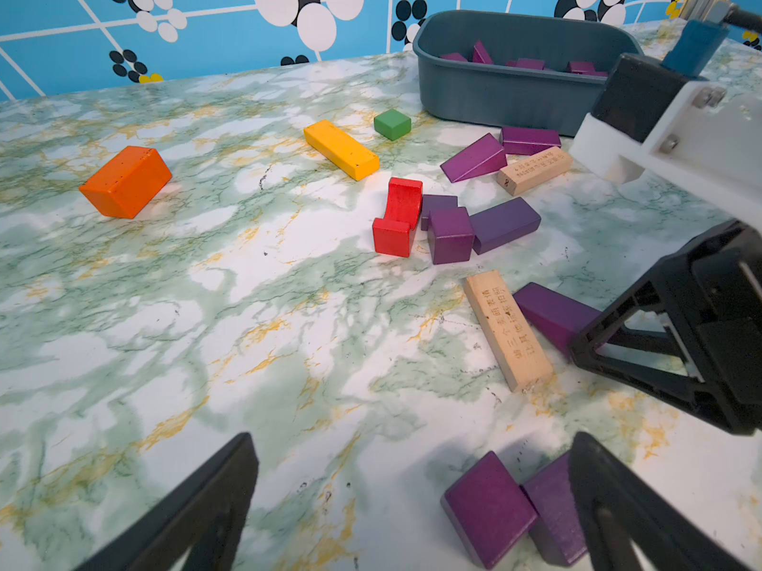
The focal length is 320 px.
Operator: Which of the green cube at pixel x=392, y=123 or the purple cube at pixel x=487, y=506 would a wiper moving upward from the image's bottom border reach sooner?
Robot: the purple cube
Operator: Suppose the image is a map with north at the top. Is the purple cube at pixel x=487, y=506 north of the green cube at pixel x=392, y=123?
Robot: no
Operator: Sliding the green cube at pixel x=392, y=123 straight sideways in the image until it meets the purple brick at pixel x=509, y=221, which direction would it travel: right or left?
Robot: right
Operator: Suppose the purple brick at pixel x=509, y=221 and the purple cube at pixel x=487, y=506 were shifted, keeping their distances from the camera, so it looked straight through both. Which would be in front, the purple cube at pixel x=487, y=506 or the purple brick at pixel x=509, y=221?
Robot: the purple cube
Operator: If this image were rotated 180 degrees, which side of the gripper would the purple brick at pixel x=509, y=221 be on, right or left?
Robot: left
